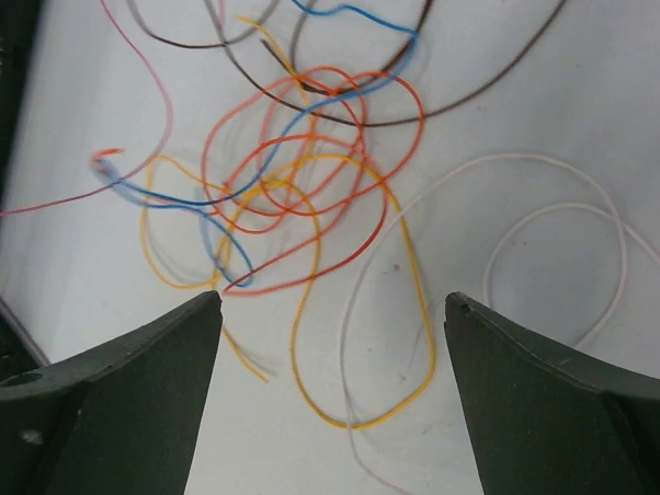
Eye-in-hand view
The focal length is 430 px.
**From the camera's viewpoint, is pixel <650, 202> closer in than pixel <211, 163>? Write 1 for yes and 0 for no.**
1

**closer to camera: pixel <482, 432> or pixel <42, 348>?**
Pixel <482, 432>.

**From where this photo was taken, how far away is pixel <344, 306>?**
235 mm.

